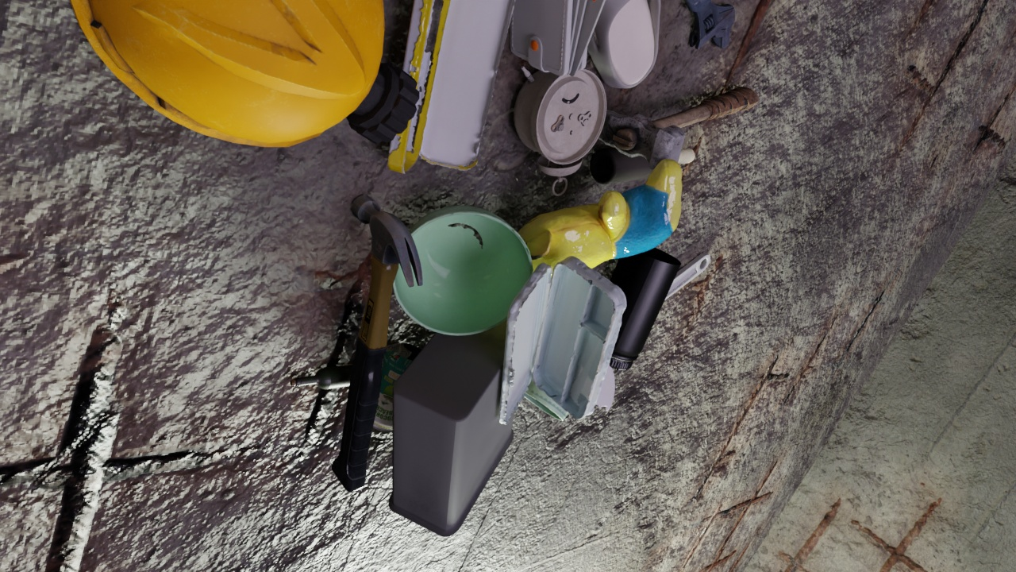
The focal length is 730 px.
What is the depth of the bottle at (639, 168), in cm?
97.7
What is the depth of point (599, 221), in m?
0.813
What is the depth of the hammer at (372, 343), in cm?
76.9
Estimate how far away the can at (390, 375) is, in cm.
87.7
